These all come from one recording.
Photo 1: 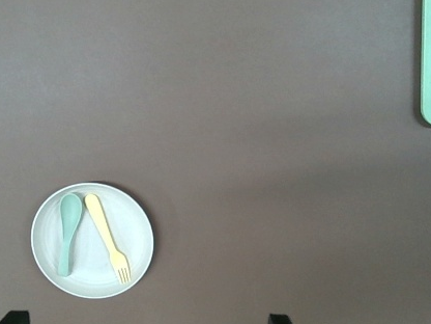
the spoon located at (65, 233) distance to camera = 629 mm
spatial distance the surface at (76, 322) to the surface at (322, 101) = 558 mm
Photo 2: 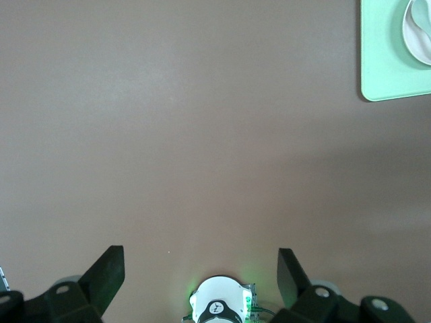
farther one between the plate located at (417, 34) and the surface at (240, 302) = the surface at (240, 302)
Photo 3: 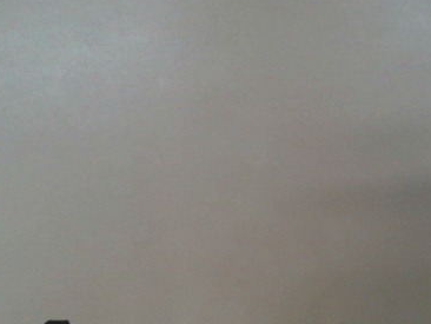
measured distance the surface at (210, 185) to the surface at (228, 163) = 43 mm
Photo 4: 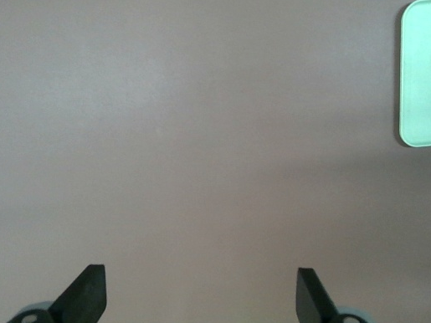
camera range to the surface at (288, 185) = 646 mm
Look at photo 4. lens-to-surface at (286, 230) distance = 663 mm
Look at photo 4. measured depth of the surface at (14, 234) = 677 mm
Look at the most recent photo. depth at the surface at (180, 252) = 676 mm
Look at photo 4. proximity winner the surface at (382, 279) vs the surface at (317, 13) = the surface at (317, 13)
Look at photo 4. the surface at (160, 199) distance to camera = 656 mm
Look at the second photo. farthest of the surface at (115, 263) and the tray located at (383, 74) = the tray located at (383, 74)
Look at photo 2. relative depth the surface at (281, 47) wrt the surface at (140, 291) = -176 mm
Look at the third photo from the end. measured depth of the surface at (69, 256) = 771 mm
